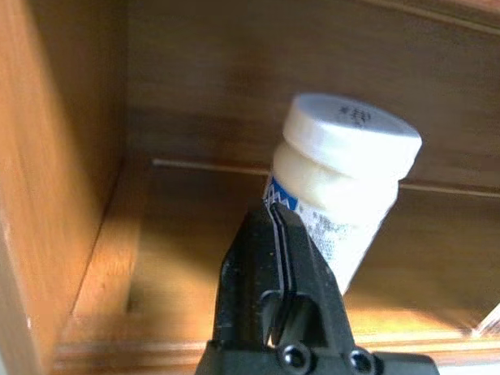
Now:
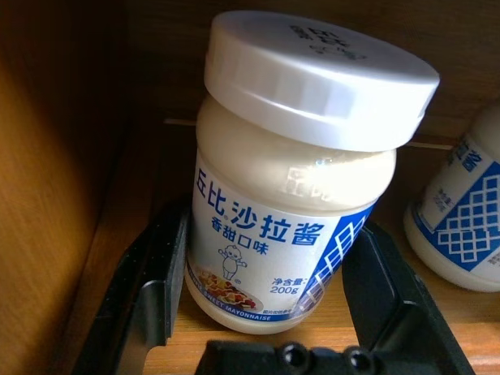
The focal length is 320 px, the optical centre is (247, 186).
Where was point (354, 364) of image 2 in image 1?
on the gripper
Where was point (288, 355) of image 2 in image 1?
on the gripper
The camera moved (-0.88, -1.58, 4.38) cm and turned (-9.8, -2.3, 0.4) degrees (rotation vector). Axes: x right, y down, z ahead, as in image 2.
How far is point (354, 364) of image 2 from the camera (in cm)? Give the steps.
In image 1: it moves with the camera, so can't triangulate
Depth by eye ~ 6.1 cm
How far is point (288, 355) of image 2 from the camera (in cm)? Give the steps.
In image 1: it moves with the camera, so can't triangulate
Depth by eye ~ 6.2 cm
